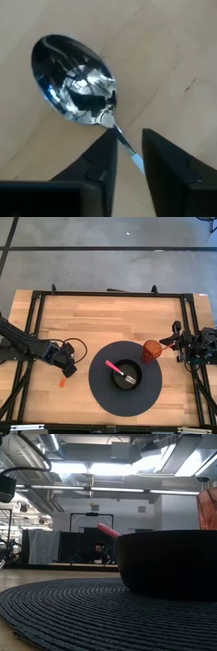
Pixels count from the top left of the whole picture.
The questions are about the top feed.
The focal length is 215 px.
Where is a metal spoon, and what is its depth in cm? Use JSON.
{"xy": [74, 87], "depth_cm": 10.6}
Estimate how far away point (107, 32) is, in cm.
12.7
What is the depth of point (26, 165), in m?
0.12
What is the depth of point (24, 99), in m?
0.12
